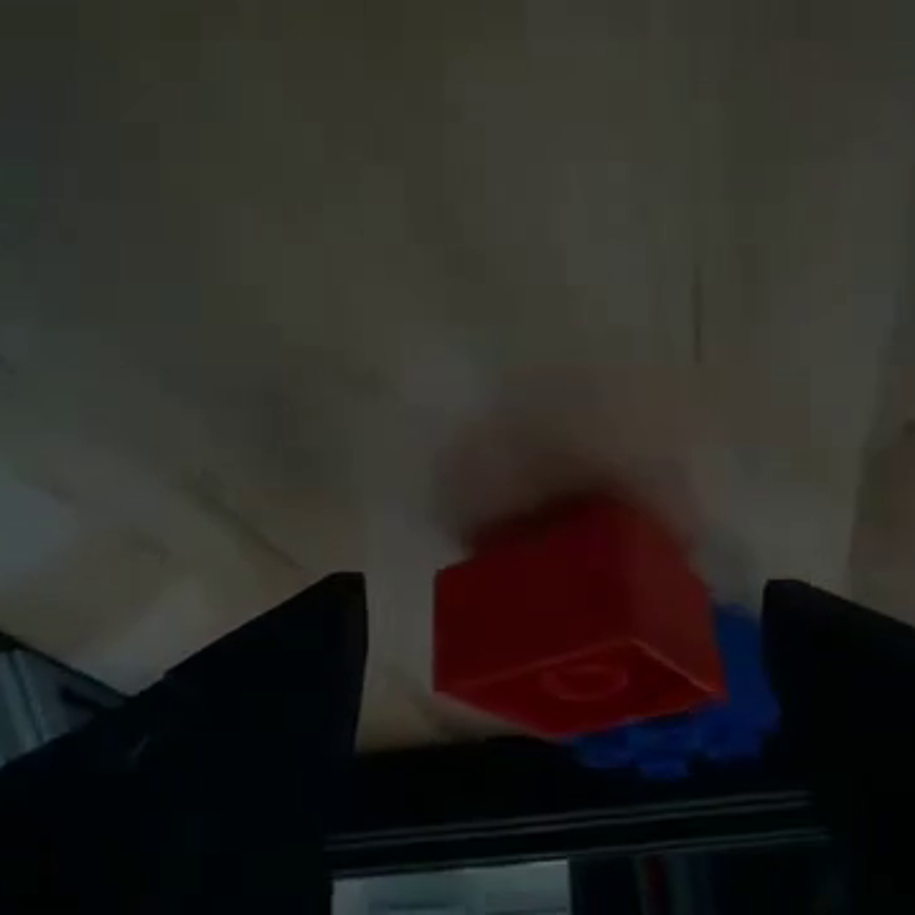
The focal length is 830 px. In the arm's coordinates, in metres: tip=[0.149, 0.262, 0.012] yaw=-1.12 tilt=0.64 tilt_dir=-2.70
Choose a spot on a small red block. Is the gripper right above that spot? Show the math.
Small red block: at (578, 618)
Going straight down, the gripper lands at: (574, 604)
Error right in the picture: about 0.001 m
Error up in the picture: about -0.003 m
Picture right, in the arm's axes = (cos(yaw), sin(yaw)) = (cos(-1.12), sin(-1.12)) = (0.436, -0.900)
Picture up, in the arm's axes = (-sin(yaw), cos(yaw)) = (0.900, 0.436)
Move = error right * picture right + error up * picture up = 0.001 * (0.436, -0.900) + (-0.003) * (0.900, 0.436) = (-0.002, -0.002) m
Goal = tip + move = (0.149, 0.262) + (-0.002, -0.002) = (0.147, 0.260) m
Length of the move = sqrt((-0.002)^2 + (-0.002)^2) = 0.003 m
Lined up (within 0.02 m)? 0.003 < 0.02, so yes
